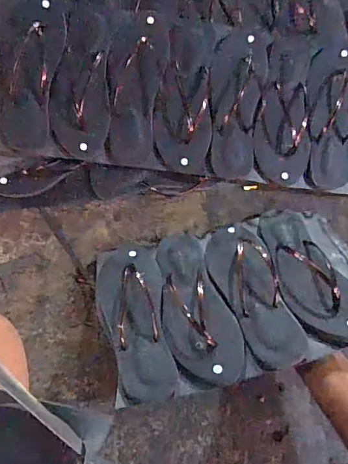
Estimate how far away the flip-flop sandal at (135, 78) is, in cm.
73.1
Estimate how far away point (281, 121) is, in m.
0.712
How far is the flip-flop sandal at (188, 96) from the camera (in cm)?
72.7
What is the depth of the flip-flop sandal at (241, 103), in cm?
73.8
